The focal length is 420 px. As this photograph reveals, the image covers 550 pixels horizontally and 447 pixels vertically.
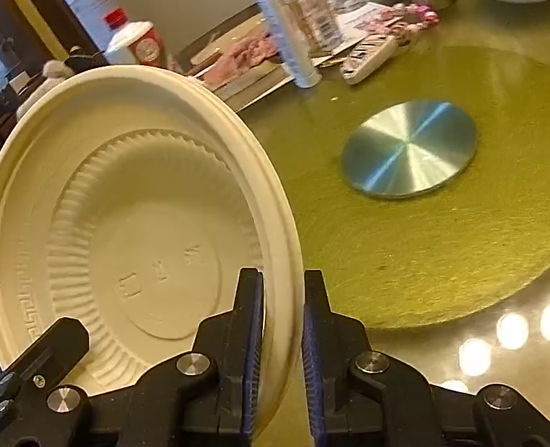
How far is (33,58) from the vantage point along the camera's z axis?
145.4cm

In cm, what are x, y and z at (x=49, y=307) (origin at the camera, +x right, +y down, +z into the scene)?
(-10.2, 4.1, 17.0)

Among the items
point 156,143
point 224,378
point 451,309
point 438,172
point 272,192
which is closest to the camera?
point 224,378

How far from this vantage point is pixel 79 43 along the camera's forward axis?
1.617 metres

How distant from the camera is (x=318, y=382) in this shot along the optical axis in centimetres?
8.1

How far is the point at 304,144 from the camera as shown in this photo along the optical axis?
419mm

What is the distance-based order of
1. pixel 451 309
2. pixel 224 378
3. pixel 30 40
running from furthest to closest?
pixel 30 40, pixel 451 309, pixel 224 378

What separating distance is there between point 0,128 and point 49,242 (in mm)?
1422

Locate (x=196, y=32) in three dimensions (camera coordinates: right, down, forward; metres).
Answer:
(-0.363, -0.865, 1.770)

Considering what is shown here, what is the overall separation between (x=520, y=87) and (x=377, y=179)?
168 millimetres

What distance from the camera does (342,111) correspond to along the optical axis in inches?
16.76

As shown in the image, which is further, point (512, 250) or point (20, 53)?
point (20, 53)

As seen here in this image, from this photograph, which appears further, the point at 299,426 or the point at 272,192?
the point at 299,426

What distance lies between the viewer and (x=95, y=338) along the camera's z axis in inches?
6.85

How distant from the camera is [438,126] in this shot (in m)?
0.340

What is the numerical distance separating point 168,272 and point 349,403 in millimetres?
112

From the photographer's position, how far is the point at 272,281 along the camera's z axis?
0.107 metres

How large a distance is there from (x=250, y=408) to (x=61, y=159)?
13.7 cm

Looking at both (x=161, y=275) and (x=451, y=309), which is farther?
(x=451, y=309)

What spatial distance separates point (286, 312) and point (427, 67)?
1.282 ft

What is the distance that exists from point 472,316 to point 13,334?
0.257 meters

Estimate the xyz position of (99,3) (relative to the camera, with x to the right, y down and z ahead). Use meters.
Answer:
(-0.861, -1.043, 1.722)

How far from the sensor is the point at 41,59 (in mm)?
1464
